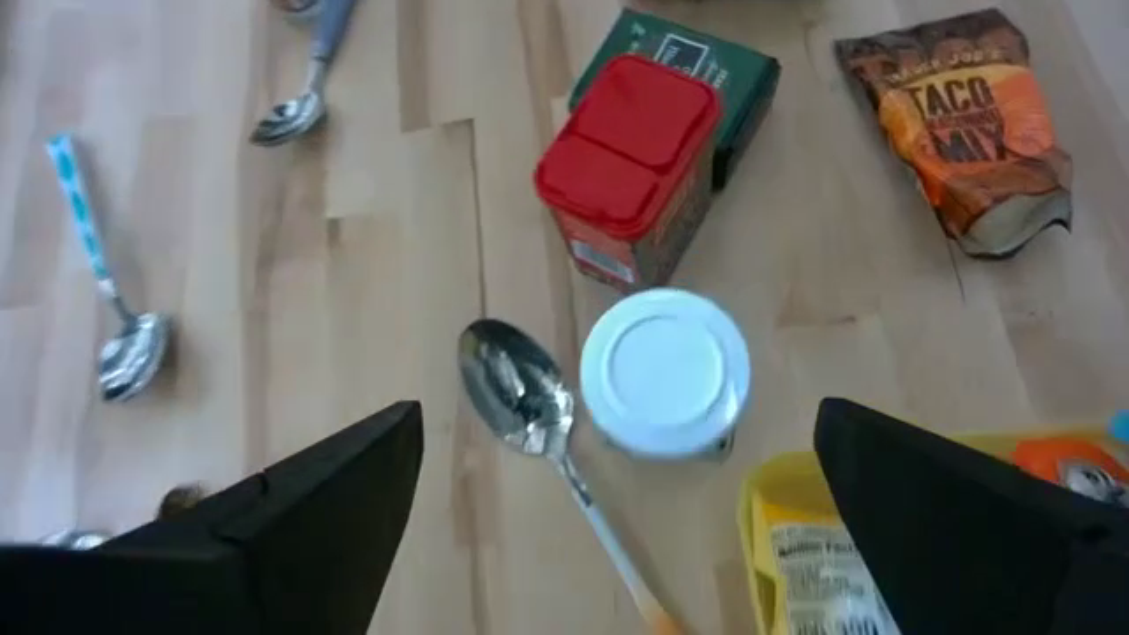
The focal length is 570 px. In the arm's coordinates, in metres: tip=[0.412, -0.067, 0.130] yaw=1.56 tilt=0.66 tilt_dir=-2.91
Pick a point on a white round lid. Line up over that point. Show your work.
White round lid: pixel (664, 358)
Where the gripper would land: (638, 439)
Gap right in the picture ≈ 0.007 m
Gap up in the picture ≈ 0.020 m
Picture right, in the arm's axes = (cos(yaw), sin(yaw)) = (cos(1.56), sin(1.56)) = (0.011, 1.000)
Picture up, in the arm's axes = (-sin(yaw), cos(yaw)) = (-1.000, 0.011)
Move = gap right × picture right + gap up × picture up = 0.007 × (0.011, 1.000) + 0.020 × (-1.000, 0.011) = (-0.020, 0.007) m
Goal = tip + move = (0.412, -0.067) + (-0.020, 0.007) = (0.392, -0.060) m
Distance to move = √((-0.020)² + 0.007²) = 0.021 m
Lined up before the move (within 0.02 m)? 0.021 ≥ 0.02, so no
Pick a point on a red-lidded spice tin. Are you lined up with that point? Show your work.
Red-lidded spice tin: pixel (621, 179)
Where the gripper would land: (638, 439)
Gap right in the picture ≈ -0.005 m
Gap up in the picture ≈ 0.089 m
Picture right, in the arm's axes = (cos(yaw), sin(yaw)) = (cos(1.56), sin(1.56)) = (0.011, 1.000)
Picture up, in the arm's axes = (-sin(yaw), cos(yaw)) = (-1.000, 0.011)
Move = gap right × picture right + gap up × picture up = -0.005 × (0.011, 1.000) + 0.089 × (-1.000, 0.011) = (-0.089, -0.004) m
Goal = tip + move = (0.412, -0.067) + (-0.089, -0.004) = (0.323, -0.071) m
Distance to move = √((-0.089)² + (-0.004)²) = 0.089 m
Lined up (within 0.02 m)? 0.089 ≥ 0.02, so no
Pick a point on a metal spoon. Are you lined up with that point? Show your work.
Metal spoon: pixel (512, 373)
Where the gripper would land: (638, 439)
Gap right in the picture ≈ -0.058 m
Gap up in the picture ≈ 0.035 m
Picture right, in the arm's axes = (cos(yaw), sin(yaw)) = (cos(1.56), sin(1.56)) = (0.011, 1.000)
Picture up, in the arm's axes = (-sin(yaw), cos(yaw)) = (-1.000, 0.011)
Move = gap right × picture right + gap up × picture up = -0.058 × (0.011, 1.000) + 0.035 × (-1.000, 0.011) = (-0.036, -0.058) m
Goal = tip + move = (0.412, -0.067) + (-0.036, -0.058) = (0.376, -0.125) m
Distance to move = √((-0.036)² + (-0.058)²) = 0.068 m
Lined up (within 0.02 m)? 0.068 ≥ 0.02, so no
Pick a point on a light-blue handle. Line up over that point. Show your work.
Light-blue handle: pixel (60, 147)
Where the gripper would land: (638, 439)
Gap right in the picture ≈ -0.358 m
Gap up in the picture ≈ 0.191 m
Picture right, in the arm's axes = (cos(yaw), sin(yaw)) = (cos(1.56), sin(1.56)) = (0.011, 1.000)
Picture up, in the arm's axes = (-sin(yaw), cos(yaw)) = (-1.000, 0.011)
Move = gap right × picture right + gap up × picture up = -0.358 × (0.011, 1.000) + 0.191 × (-1.000, 0.011) = (-0.195, -0.356) m
Goal = tip + move = (0.412, -0.067) + (-0.195, -0.356) = (0.217, -0.423) m
Distance to move = √((-0.195)² + (-0.356)²) = 0.406 m
Lined up before the move (within 0.02 m)? 0.406 ≥ 0.02, so no
